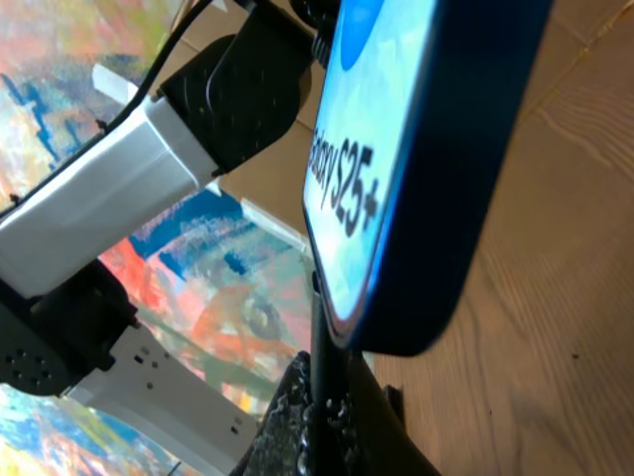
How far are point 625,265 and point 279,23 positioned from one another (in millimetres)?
382

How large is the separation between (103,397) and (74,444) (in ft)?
3.923

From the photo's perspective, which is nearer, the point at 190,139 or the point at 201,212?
the point at 190,139

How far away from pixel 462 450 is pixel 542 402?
0.329ft

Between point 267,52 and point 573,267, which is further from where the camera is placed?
point 573,267

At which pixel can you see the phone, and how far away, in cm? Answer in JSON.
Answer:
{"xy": [432, 172], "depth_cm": 4.5}

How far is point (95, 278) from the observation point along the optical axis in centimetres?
35.1

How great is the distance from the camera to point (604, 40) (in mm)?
661

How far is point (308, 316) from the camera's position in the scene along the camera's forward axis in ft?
3.403

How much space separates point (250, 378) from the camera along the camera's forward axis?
113.7cm

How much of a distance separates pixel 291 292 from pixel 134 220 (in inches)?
30.14

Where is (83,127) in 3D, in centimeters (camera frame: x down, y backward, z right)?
(-22.2, -85.2, -46.8)

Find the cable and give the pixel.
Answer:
(149, 77)

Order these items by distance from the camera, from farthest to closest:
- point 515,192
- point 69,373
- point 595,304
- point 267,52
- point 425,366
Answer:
point 515,192 > point 425,366 > point 595,304 > point 69,373 > point 267,52

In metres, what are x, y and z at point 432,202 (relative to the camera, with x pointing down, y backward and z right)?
(-0.004, -0.046, 0.012)

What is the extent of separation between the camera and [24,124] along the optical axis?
85.5 centimetres

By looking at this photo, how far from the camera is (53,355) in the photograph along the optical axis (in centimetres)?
30.0

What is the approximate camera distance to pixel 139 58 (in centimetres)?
79.4

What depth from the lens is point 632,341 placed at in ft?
1.149
